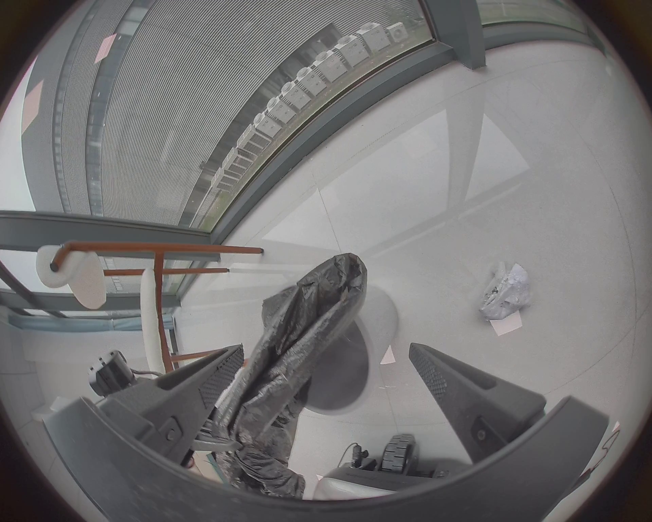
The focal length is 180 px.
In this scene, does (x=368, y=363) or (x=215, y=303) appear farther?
(x=215, y=303)

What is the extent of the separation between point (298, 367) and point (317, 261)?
446 mm

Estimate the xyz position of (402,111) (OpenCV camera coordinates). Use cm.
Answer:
(22.6, -43.3, 38.4)

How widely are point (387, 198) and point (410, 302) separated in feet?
0.868

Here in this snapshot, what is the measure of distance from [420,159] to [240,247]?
65.1 cm

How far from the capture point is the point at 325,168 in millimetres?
536

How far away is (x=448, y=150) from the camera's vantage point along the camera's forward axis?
328 mm

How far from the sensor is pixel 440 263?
13.85 inches

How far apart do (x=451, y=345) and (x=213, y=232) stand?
117.4cm

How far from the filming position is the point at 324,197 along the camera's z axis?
0.536 m

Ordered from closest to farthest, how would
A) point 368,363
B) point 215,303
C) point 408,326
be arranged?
point 368,363 → point 408,326 → point 215,303

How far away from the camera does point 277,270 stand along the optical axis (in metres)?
0.653

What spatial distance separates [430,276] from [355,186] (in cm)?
31.2

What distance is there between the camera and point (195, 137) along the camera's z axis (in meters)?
0.434

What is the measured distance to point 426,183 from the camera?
14.39 inches

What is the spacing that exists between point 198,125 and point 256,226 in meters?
0.453

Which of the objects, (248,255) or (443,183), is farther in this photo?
(248,255)

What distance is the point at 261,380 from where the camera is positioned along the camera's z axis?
0.105 m

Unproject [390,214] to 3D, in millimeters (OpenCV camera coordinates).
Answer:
(165, -121, 419)

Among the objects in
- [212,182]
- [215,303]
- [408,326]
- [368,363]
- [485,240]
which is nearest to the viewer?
[368,363]

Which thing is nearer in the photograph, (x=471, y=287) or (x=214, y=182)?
(x=471, y=287)

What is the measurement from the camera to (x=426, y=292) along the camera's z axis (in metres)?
0.369

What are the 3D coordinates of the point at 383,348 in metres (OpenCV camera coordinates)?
(0.155, 0.225, 0.421)
